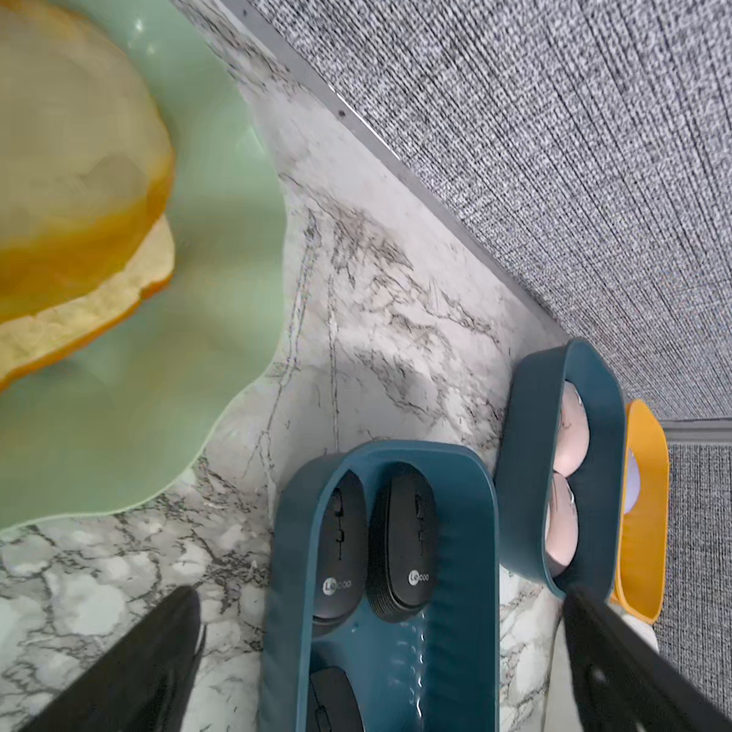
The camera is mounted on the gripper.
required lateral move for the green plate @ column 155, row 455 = left
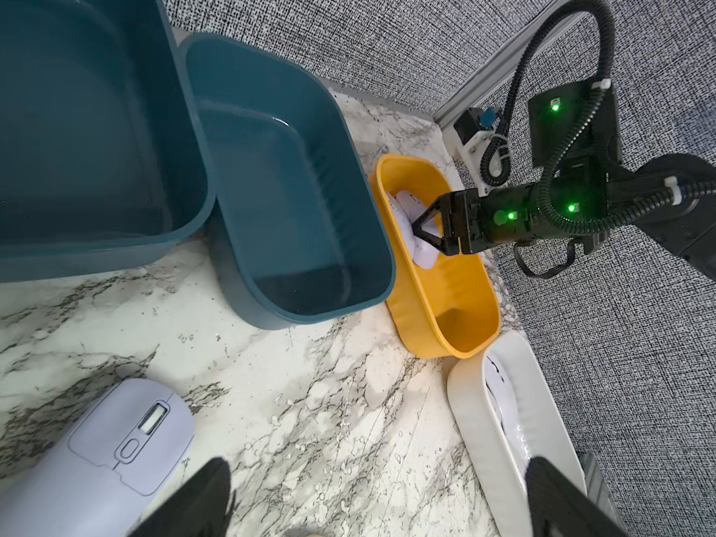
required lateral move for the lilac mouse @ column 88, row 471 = left
